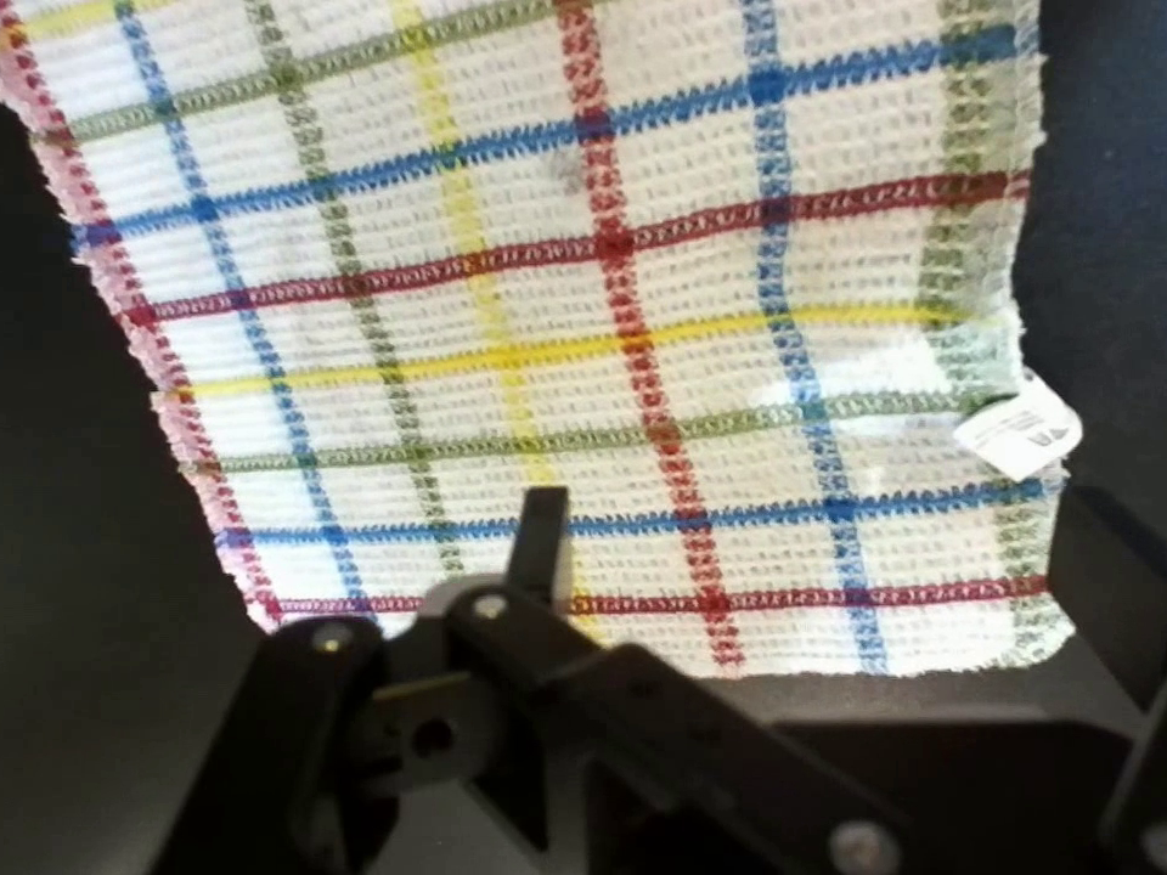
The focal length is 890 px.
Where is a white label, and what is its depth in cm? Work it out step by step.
Position in the image: (1020, 428)
Opposite edges: (990, 463), (1058, 395)
Size in pixels = sqrt((1058 - 990)**2 + (463 - 395)**2) = 96 px
True size ~ 2.5 cm
Depth = focal length * true size / size in pixels = 890 * 2.5 / 96 = 23.2 cm
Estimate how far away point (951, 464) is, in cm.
23.0
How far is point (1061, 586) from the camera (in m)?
0.159
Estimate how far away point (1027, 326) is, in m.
0.213
